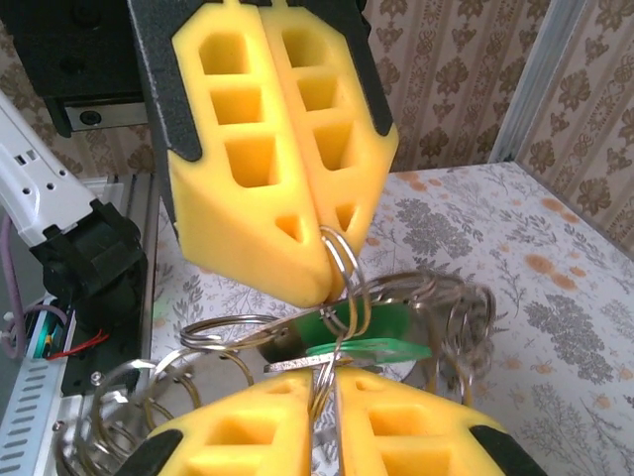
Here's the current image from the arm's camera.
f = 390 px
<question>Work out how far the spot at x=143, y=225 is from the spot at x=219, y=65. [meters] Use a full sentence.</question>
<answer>A straight line from the spot at x=143, y=225 to the spot at x=219, y=65 would be 0.561 m long.</answer>
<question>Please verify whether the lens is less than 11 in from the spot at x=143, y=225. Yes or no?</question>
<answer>no</answer>
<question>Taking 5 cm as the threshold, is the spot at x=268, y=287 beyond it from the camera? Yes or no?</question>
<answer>yes</answer>
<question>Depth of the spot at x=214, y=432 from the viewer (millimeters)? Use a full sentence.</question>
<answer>The z-distance from the camera to the spot at x=214, y=432 is 65 mm.</answer>
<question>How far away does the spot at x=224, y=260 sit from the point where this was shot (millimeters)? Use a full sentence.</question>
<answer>The camera sees the spot at x=224, y=260 at a depth of 85 mm.</answer>
